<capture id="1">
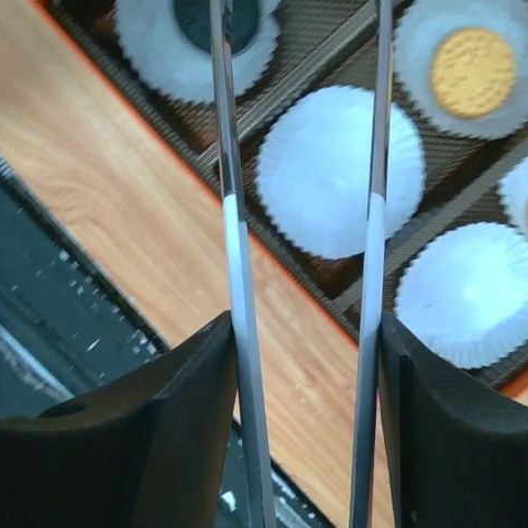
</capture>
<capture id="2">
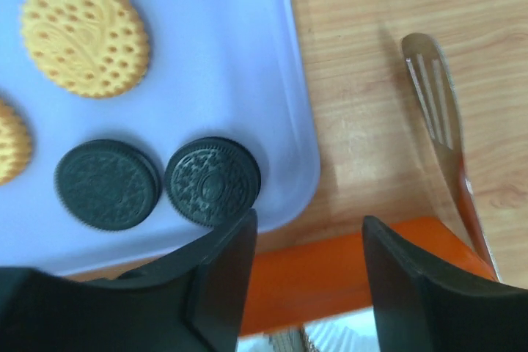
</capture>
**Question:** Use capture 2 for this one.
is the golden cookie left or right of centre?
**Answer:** Left.

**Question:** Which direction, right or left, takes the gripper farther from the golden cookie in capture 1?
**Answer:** Left.

